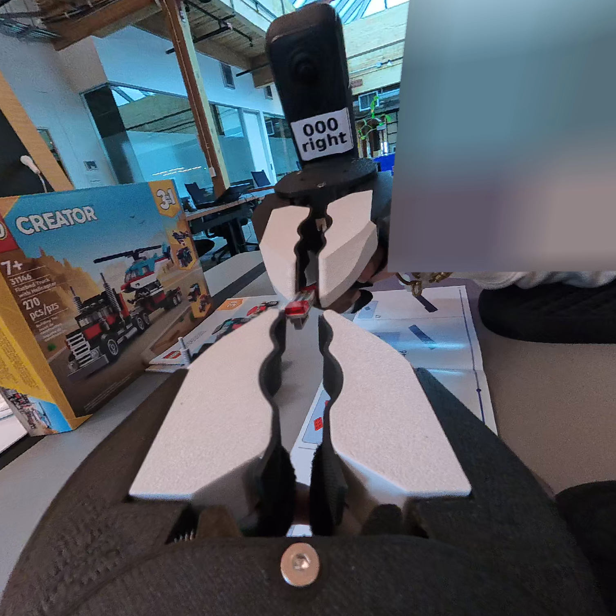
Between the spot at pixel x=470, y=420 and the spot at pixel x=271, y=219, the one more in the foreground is the spot at pixel x=470, y=420.
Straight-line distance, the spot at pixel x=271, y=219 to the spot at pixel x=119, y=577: 7.4 in.
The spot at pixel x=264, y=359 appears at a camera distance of 3.8 in.
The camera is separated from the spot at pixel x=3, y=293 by 9.7 in.
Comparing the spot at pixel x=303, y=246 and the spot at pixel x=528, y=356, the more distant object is the spot at pixel x=528, y=356.
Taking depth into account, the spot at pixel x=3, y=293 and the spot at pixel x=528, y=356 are 16.2 in apart.
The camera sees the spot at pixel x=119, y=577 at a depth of 1.7 in.
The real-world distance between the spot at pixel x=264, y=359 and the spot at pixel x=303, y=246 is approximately 3.8 in.
